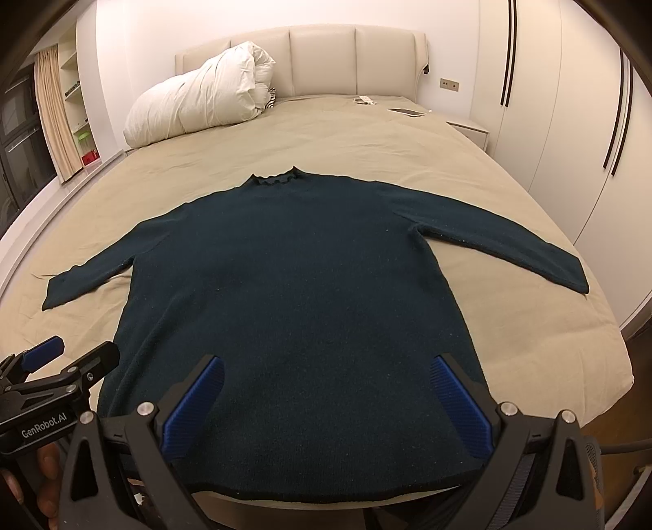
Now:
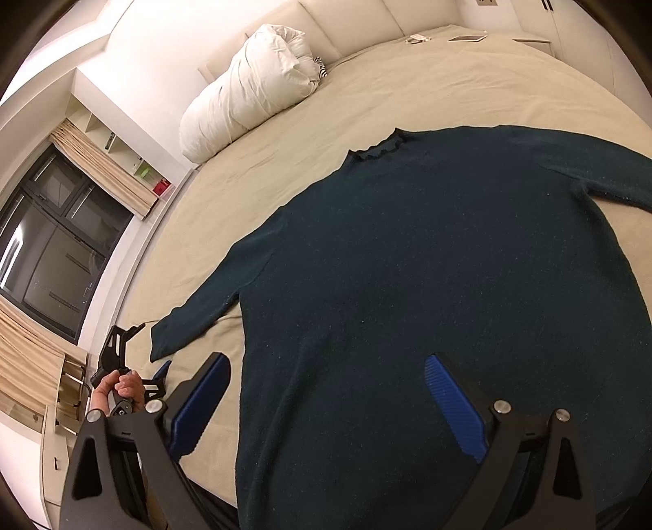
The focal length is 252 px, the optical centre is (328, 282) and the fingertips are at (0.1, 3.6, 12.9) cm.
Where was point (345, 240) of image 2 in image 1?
[223, 235]
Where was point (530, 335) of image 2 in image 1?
[338, 310]
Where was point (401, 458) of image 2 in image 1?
[229, 386]
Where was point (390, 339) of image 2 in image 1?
[234, 302]
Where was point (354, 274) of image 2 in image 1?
[222, 257]
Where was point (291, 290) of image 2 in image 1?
[174, 262]
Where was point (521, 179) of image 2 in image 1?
[370, 217]
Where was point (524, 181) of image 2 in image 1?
[372, 219]
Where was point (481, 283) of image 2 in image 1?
[309, 275]
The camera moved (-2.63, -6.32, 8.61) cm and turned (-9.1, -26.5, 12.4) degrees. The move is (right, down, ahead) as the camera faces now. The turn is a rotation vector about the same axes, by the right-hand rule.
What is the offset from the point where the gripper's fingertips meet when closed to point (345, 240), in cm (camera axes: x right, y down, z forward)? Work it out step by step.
In image 1: (223, 235)
Lens distortion: small
Corrected for the turn = (223, 235) rotated by (9.1, 26.5, -12.4) degrees = (332, 208)
Disparity in y = 208 - 240 = -32 px
Pixels from centre = 208 - 282 = -74 px
Depth = (focal length · move down - pixels from centre · move ahead) / disparity = (252 · (-6.32) - (-74) · 8.61) / (-32) = (-1592.64 - (-637.14)) / (-32) = -955.5 / (-32) = 29.9 cm
Right of the camera = (x - centre x) · depth / focal length = (345 - 328) · 29.9 / 252 = 2.0 cm
Down from the camera = (y - centre y) · depth / focal length = (240 - 282) · 29.9 / 252 = -5.0 cm
From the fingertips = (right, down, depth) - fingertips = (2.0, -5.0, 29.9) - (0.1, 3.6, 12.9) = (1.9, -8.6, 17.0) cm
Would closing now pinch that exact spot? no
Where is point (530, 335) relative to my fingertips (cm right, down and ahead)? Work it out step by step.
In image 1: (338, 310)
Lens distortion: too large to triangulate
Depth by eye ≈ 14.0 cm
Right of the camera ≈ 15.2 cm
Down from the camera ≈ 3.9 cm
From the fingertips = (right, down, depth) - fingertips = (15.2, 3.9, 14.0) - (0.1, 3.6, 12.9) = (15.1, 0.3, 1.1) cm
Would closing now pinch that exact spot? no
